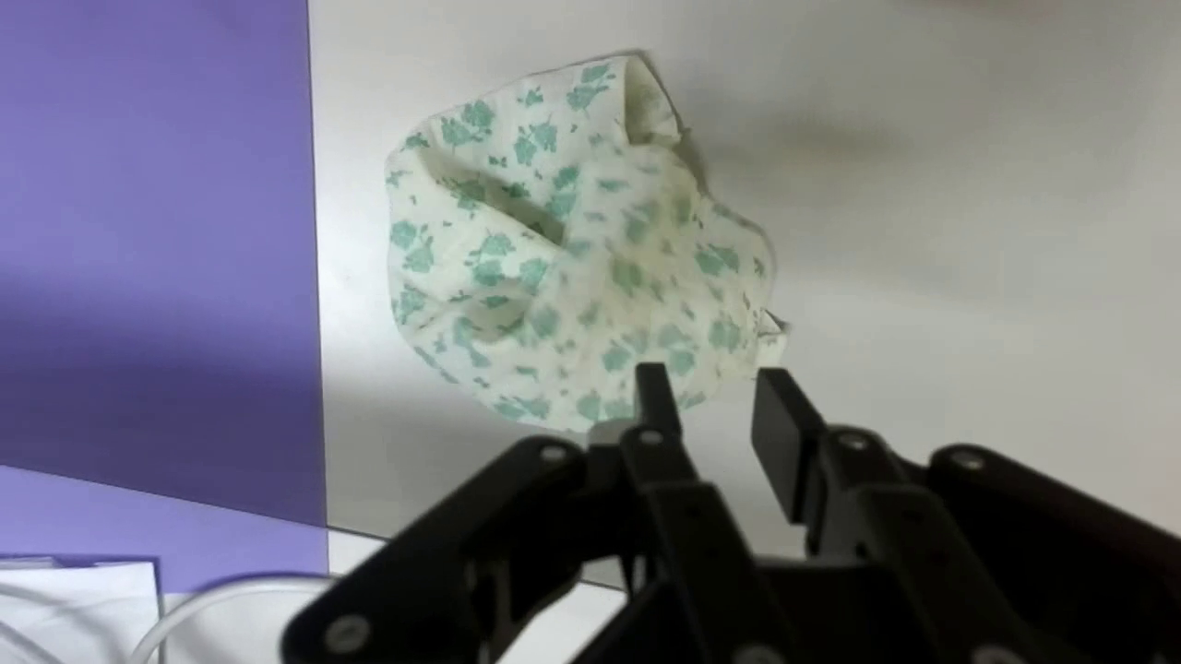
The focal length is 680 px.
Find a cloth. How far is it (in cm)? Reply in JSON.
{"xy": [527, 245], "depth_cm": 31.2}
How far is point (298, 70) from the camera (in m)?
0.304
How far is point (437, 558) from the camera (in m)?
0.093
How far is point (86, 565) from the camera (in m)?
0.352
